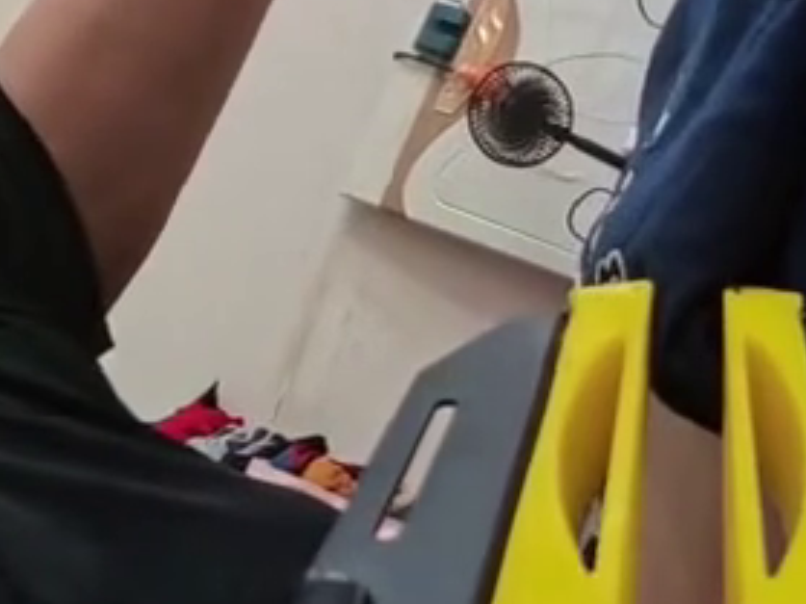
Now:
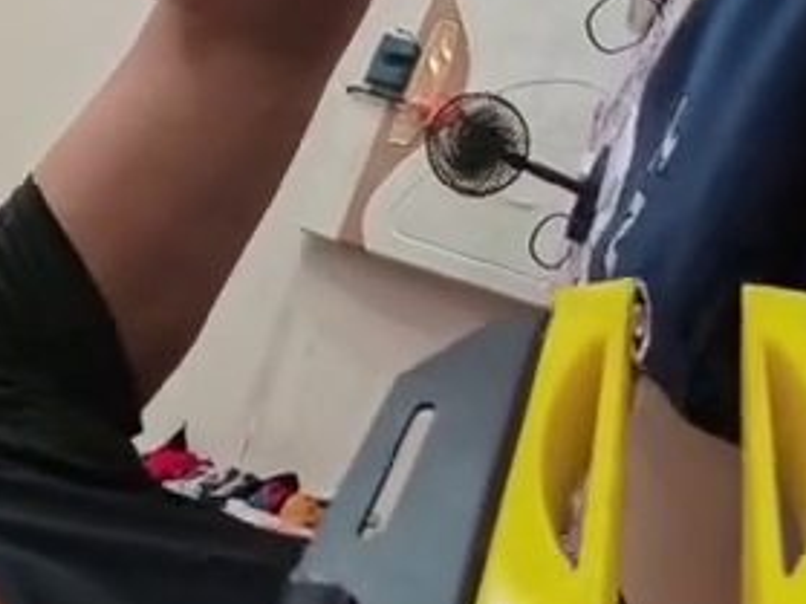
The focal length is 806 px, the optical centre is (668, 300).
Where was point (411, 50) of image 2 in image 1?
[461, 19]
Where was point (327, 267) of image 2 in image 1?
[369, 234]
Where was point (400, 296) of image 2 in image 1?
[441, 265]
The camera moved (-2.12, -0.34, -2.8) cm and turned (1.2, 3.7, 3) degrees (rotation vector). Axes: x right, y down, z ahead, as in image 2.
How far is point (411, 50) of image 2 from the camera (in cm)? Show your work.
Match in image 1: (461, 19)
Lens distortion: too large to triangulate
Depth by eye ≈ 154.3 cm
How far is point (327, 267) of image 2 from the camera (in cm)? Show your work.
Match in image 1: (369, 234)
Lens distortion: too large to triangulate
Depth by eye ≈ 155.6 cm
